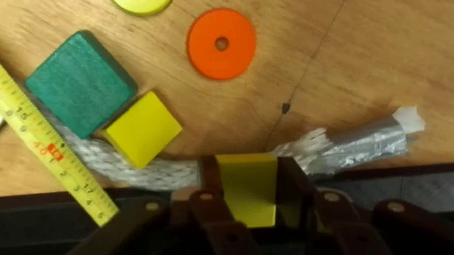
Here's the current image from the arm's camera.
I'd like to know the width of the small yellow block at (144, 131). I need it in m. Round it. ~0.03 meters
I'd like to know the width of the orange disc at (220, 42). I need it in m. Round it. ~0.04 meters
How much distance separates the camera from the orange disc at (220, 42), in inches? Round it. ~8 inches
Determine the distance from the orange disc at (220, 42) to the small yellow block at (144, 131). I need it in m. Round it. ~0.06 meters
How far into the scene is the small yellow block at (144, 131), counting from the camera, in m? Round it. ~0.19 meters
